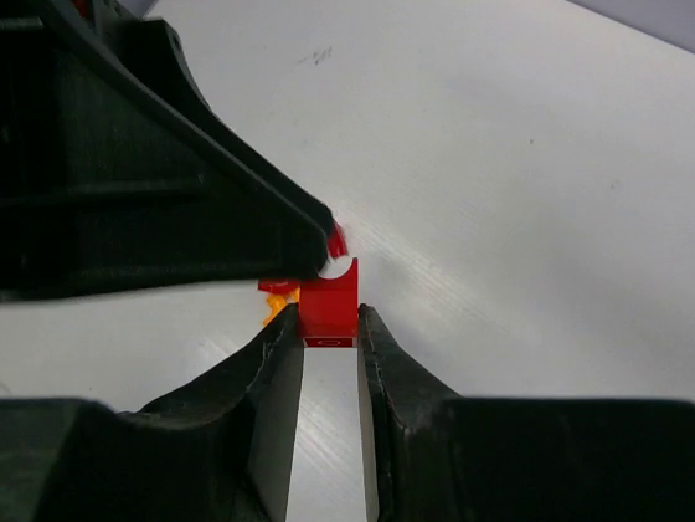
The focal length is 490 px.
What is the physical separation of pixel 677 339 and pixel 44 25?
0.451m

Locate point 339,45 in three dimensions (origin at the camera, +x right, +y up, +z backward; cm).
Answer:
(-0.9, 23.7, -53.1)

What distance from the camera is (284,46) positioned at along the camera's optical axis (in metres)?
0.548

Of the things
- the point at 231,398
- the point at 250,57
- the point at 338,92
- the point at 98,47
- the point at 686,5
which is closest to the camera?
the point at 231,398

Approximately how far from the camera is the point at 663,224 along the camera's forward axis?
1.346ft

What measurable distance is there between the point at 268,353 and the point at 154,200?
5.1 centimetres

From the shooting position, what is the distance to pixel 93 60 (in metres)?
0.109

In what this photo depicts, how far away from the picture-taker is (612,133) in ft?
1.438

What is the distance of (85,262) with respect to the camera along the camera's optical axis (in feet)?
0.403

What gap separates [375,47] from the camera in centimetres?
51.9

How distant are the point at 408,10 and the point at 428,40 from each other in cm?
4.6

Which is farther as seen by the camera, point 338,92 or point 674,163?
point 338,92

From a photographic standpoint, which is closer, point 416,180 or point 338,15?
point 416,180

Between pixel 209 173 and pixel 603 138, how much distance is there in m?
0.425

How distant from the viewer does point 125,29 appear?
0.619 ft

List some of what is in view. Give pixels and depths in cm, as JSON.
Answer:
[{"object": "single red brick", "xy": [329, 297], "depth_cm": 13.5}]

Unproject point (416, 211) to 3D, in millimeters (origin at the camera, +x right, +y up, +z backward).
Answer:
(66, 47, -466)

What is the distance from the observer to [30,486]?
3.0 centimetres
